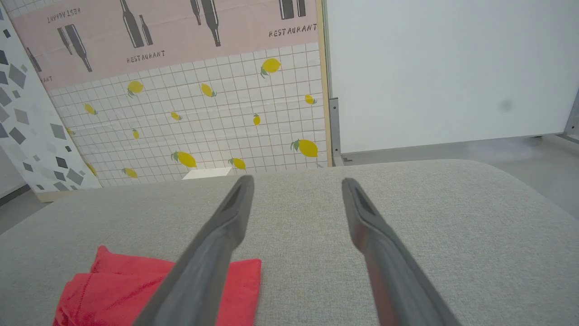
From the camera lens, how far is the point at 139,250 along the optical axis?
1.081ft

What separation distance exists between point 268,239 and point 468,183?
344 millimetres

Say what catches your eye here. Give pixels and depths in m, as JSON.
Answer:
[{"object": "pink paper wall panel", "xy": [181, 41], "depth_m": 0.844}]

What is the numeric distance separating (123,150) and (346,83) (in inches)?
44.71

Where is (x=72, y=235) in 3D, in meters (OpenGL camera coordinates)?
(-0.396, -0.133, -0.391)

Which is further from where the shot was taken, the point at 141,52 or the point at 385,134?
the point at 385,134

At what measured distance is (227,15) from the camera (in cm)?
79.4

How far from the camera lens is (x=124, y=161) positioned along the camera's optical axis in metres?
1.128

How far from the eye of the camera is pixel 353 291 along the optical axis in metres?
0.231

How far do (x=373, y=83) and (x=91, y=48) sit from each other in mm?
1213

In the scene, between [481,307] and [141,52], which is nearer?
[481,307]

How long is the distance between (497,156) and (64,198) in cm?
172.1

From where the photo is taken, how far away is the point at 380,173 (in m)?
0.439

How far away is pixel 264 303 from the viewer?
0.768ft

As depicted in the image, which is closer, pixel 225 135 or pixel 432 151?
pixel 225 135

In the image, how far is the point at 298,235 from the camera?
30.9cm

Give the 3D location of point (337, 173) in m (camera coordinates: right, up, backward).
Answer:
(0.097, -0.024, -0.461)

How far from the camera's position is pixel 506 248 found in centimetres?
25.0
